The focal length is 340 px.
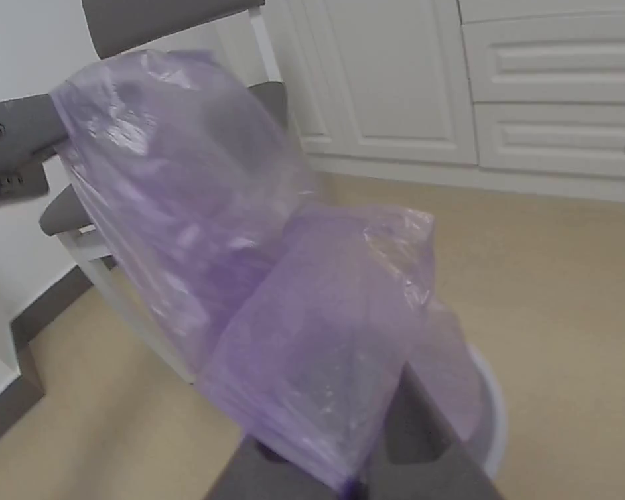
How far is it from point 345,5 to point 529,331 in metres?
0.794

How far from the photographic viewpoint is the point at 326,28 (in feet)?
2.439

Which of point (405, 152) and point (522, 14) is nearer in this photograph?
point (522, 14)

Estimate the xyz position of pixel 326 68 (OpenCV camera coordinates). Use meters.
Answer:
(0.033, -0.482, 0.837)

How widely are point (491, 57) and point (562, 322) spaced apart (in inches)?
21.00

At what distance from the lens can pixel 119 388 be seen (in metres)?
0.756

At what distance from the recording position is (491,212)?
0.778 m

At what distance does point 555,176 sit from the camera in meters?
0.689

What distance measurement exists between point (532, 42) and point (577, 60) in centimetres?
9.7

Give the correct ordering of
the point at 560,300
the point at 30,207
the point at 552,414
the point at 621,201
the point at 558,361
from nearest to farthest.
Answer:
the point at 552,414 → the point at 558,361 → the point at 560,300 → the point at 621,201 → the point at 30,207

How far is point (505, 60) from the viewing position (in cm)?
55.2

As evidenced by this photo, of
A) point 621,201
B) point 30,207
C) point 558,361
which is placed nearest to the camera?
point 558,361

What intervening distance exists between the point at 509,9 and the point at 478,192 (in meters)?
0.480

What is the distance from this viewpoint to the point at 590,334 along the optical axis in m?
0.488

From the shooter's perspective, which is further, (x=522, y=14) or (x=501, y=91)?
(x=501, y=91)

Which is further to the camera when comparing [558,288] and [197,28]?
[197,28]

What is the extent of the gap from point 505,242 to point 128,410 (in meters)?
0.892

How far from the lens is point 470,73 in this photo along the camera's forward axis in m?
0.622

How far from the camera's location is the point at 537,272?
616 millimetres

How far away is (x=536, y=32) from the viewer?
1.558 feet

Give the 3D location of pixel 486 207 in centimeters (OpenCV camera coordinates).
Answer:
(43.4, -9.2, 79.8)

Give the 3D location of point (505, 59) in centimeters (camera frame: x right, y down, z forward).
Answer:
(39.2, -36.6, 55.3)

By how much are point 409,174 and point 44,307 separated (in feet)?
4.005
